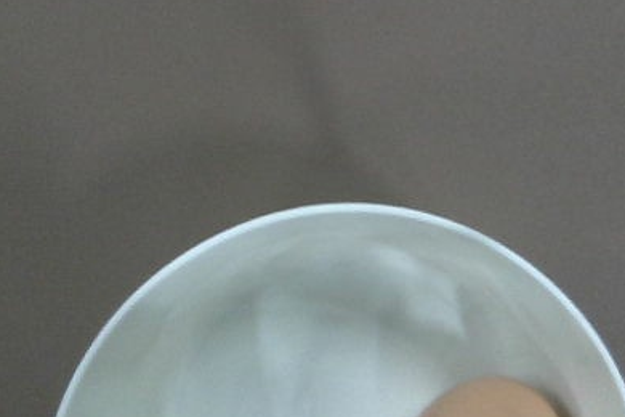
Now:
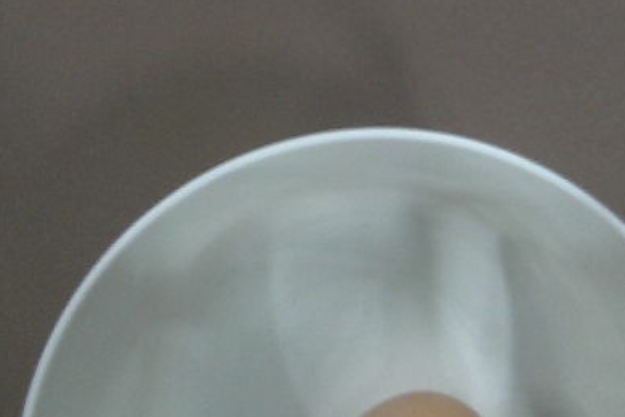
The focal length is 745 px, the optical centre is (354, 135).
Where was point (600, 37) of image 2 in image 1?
[590, 83]
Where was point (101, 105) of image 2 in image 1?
[158, 139]
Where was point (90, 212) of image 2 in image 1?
[147, 233]
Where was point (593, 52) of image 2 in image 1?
[585, 95]
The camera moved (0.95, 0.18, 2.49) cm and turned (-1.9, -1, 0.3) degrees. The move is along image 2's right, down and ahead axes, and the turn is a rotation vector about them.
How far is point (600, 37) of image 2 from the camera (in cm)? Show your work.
Same point in image 1: (590, 83)
Lens distortion: small
With the camera's turn undone = (590, 83) rotated by (1.9, 1, -0.3) degrees = (605, 56)
Disparity in y = 56 − 37 = 19 px
Pixels from centre = 56 − 135 = -79 px
Depth = (focal length × move down − pixels from centre × move ahead) ÷ disparity = (745 × 0.18 − (-79) × 2.49) ÷ 19 = (134.1 − (-196.71)) ÷ 19 = 330.81 ÷ 19 = 17.4 cm
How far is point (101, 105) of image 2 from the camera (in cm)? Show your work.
Same point in image 1: (158, 139)
Lens distortion: small
With the camera's turn undone = (158, 139) rotated by (1.9, 1, -0.3) degrees = (172, 115)
Disparity in x = 172 − 101 = 71 px
Pixels from centre = 172 − 354 = -182 px
Depth = (focal length × move right − pixels from centre × move ahead) ÷ disparity = (745 × 0.95 − (-182) × 2.49) ÷ 71 = (707.75 − (-453.18)) ÷ 71 = 1160.93 ÷ 71 = 16.4 cm
